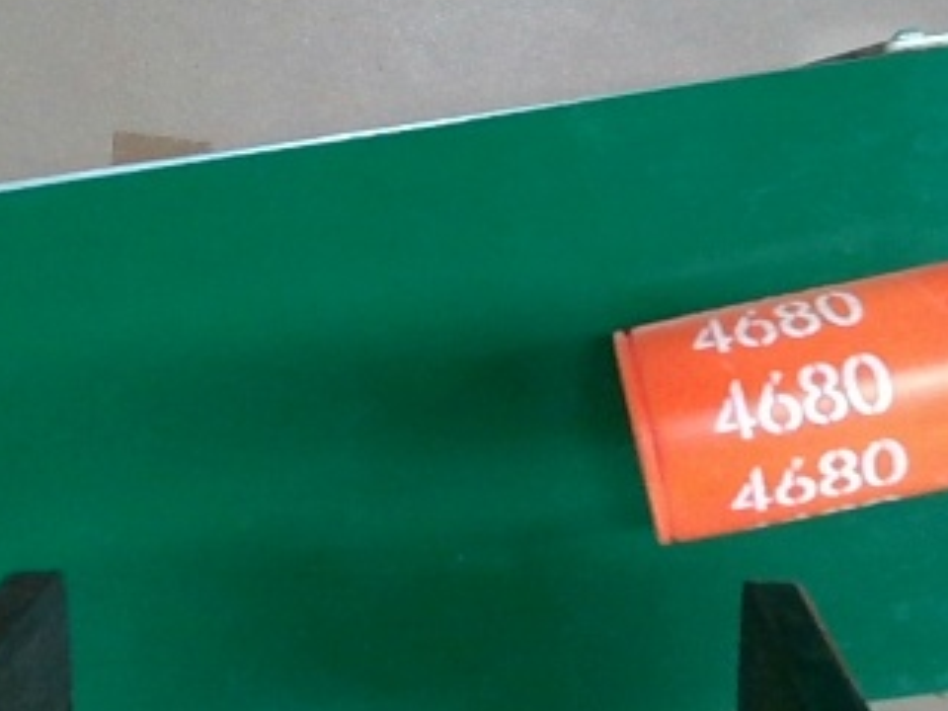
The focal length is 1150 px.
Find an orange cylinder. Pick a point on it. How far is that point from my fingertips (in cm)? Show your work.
Where the fingertips would meet: pixel (414, 611), depth: about 16.4 cm
Orange cylinder: pixel (893, 383), depth: about 21.5 cm
Ahead = object depth - fingertip depth = 21.5 - 16.4 = 5.1 cm
Right of the fingertips: about 8.7 cm
Down from the fingertips: about -2.4 cm
Total distance = sqrt(ahead^2 + right^2 + down^2) = sqrt(5.1^2 + 8.7^2 + (-2.4)^2) = 10.4 cm
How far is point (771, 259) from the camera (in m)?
0.260
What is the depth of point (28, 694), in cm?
13.7
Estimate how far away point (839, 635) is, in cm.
26.4
